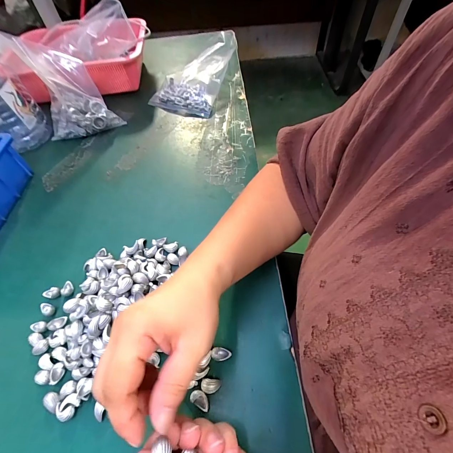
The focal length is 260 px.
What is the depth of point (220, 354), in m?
0.264
